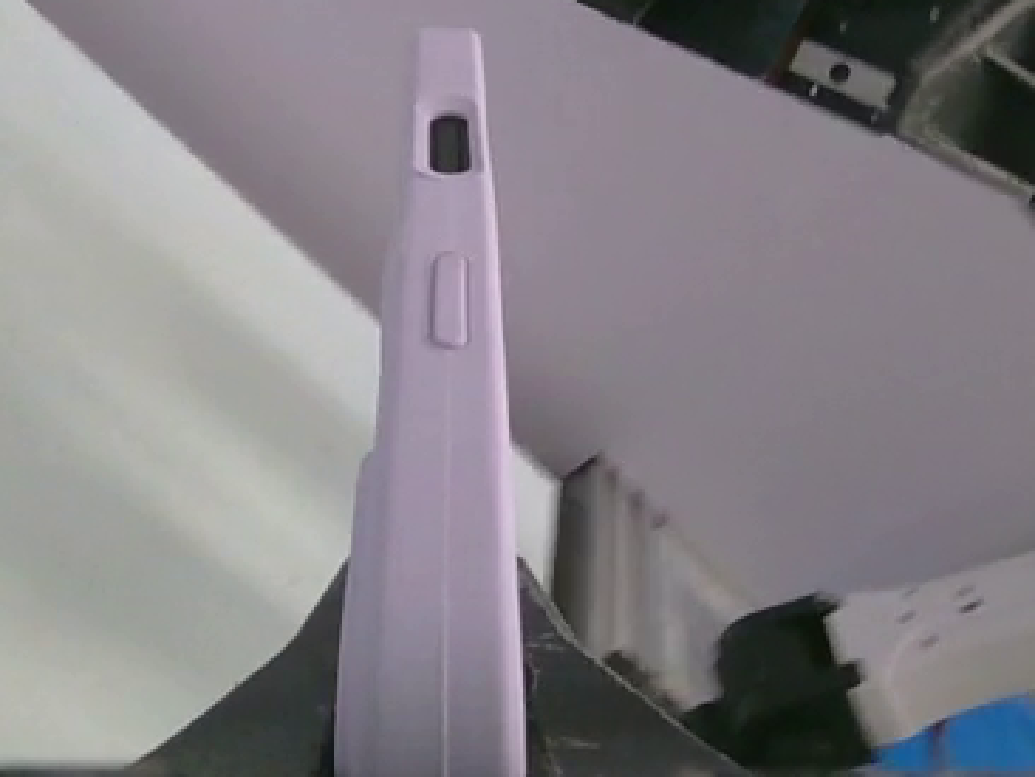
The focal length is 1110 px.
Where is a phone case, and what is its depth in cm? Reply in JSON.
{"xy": [434, 560], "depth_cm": 8.0}
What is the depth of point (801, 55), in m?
0.316
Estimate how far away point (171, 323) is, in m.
0.583
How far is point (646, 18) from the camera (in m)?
0.323
